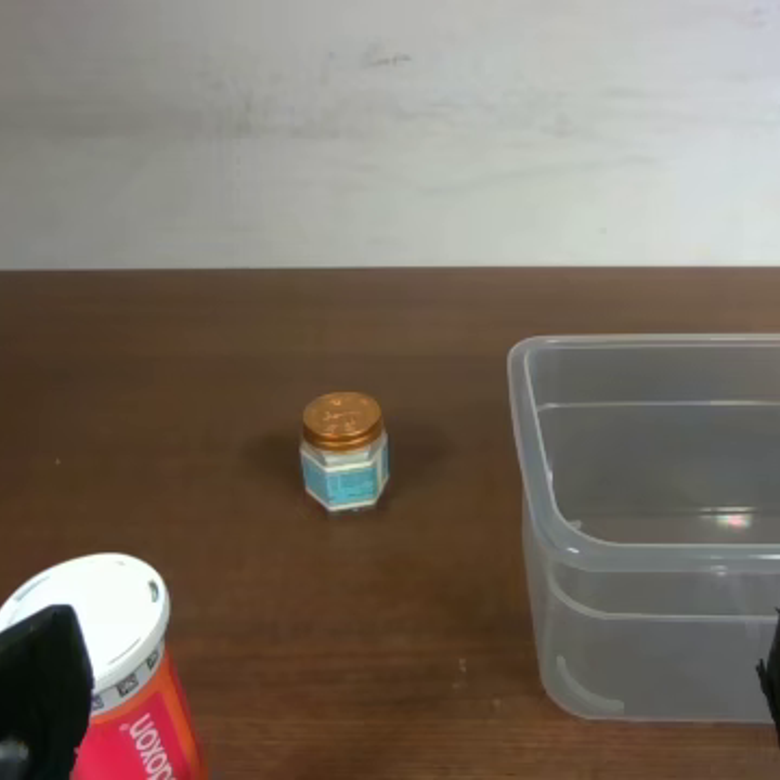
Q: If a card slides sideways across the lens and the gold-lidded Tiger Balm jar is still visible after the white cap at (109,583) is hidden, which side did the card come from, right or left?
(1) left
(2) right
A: 1
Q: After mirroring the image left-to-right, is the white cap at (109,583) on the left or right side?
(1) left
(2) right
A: 2
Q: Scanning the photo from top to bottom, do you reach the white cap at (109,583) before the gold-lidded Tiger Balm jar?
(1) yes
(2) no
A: 2
